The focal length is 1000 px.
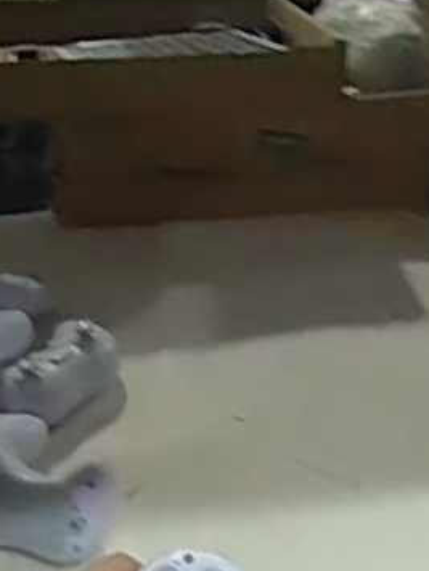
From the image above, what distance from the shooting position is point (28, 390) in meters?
0.748

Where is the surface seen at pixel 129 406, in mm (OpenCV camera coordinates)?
(-67, 95, 782)

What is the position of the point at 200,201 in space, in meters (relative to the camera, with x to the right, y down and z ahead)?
(-0.015, -0.082, 0.992)

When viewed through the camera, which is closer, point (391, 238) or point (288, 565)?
point (288, 565)

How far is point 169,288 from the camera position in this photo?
0.878 m

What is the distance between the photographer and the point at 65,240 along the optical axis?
1005 mm

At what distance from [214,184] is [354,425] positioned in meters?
0.287

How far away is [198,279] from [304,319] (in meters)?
0.101

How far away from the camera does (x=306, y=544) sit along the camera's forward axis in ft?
2.198

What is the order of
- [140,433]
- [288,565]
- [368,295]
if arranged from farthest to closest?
[368,295] > [140,433] > [288,565]

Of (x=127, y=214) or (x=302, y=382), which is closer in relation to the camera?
(x=302, y=382)

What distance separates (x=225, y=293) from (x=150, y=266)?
2.91 inches

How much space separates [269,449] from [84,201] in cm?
33.3

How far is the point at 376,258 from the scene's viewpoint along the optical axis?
36.14 inches

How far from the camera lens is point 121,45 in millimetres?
1077

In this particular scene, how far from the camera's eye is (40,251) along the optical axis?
99.7 cm

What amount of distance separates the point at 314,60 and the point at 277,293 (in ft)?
0.788

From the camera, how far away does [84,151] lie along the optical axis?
98.0 centimetres

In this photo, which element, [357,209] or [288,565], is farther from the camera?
[357,209]

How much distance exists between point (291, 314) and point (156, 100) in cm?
25.8

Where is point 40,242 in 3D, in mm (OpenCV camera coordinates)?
(-174, -43, 997)

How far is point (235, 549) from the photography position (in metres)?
0.646

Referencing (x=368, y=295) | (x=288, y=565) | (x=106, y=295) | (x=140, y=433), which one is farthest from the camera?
(x=106, y=295)
